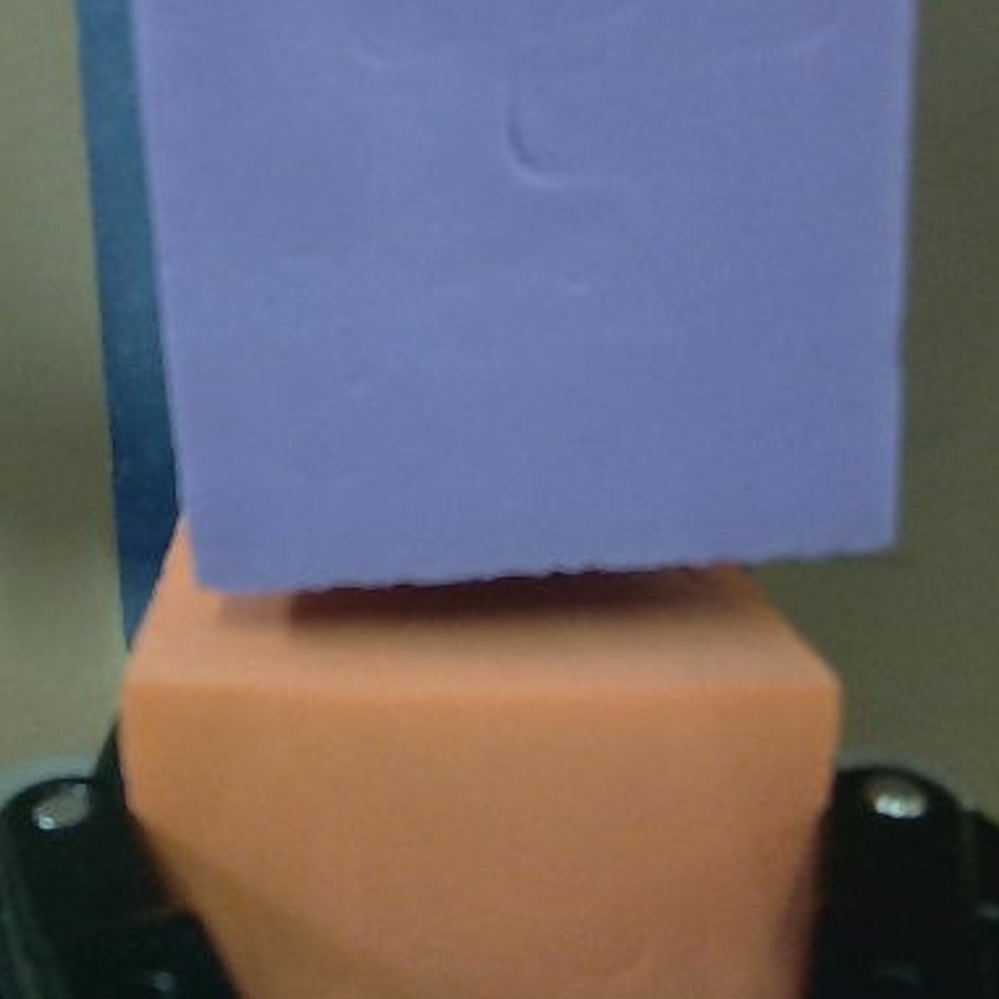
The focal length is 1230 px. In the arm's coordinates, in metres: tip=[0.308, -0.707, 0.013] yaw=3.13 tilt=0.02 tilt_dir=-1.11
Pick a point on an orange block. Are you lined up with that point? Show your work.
Orange block: at (517, 793)
Where the gripper would land: (442, 679)
Gap right in the picture ≈ 0.005 m
Gap up in the picture ≈ 0.015 m (measured parallel to the ground, though from here the point appears below the landing spot)
Picture right, in the arm's axes = (cos(yaw), sin(yaw)) = (cos(3.13), sin(3.13)) = (-1.000, 0.012)
Picture up, in the arm's axes = (-sin(yaw), cos(yaw)) = (-0.012, -1.000)
Move = gap right · picture right + gap up · picture up = 0.005 · (-1.000, 0.012) + 0.015 · (-0.012, -1.000) = (-0.005, -0.015) m
Target = tip + move = (0.308, -0.707) + (-0.005, -0.015) = (0.303, -0.722) m
Distance to move = √((-0.005)² + (-0.015)²) = 0.016 m
Lined up (within 0.02 m)? 0.016 < 0.02, so yes
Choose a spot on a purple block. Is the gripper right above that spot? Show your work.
Purple block: at (528, 82)
Where the gripper would land: (442, 679)
Gap right in the picture ≈ 0.004 m
Gap up in the picture ≈ 0.072 m
Picture right, in the arm's axes = (cos(yaw), sin(yaw)) = (cos(3.13), sin(3.13)) = (-1.000, 0.012)
Picture up, in the arm's axes = (-sin(yaw), cos(yaw)) = (-0.012, -1.000)
Move = gap right · picture right + gap up · picture up = 0.004 · (-1.000, 0.012) + 0.072 · (-0.012, -1.000) = (-0.005, -0.072) m
Target = tip + move = (0.308, -0.707) + (-0.005, -0.072) = (0.303, -0.779) m
Distance to move = √((-0.005)² + (-0.072)²) = 0.072 m
Lined up (within 0.02 m)? 0.072 ≥ 0.02, so no
